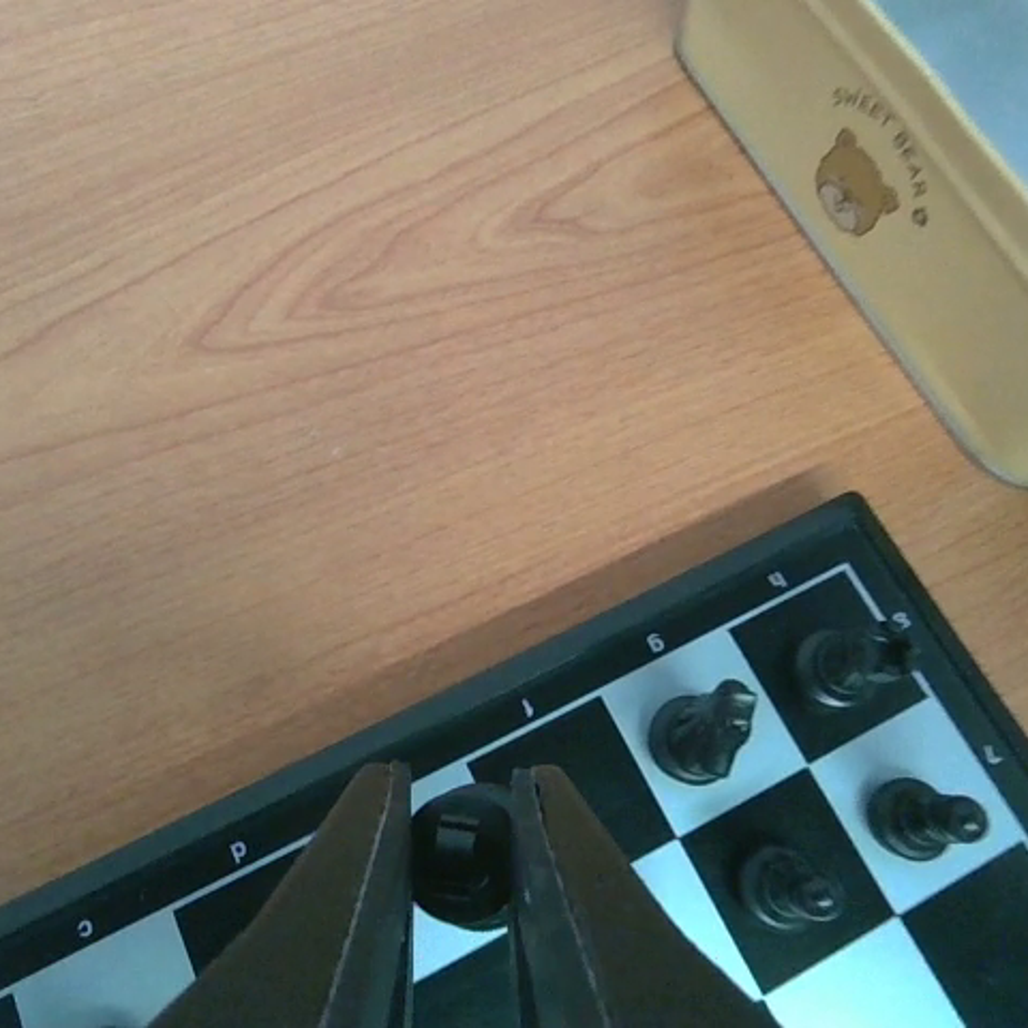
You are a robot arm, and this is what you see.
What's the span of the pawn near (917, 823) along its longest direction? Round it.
2 centimetres
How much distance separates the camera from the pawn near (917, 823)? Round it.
16 centimetres
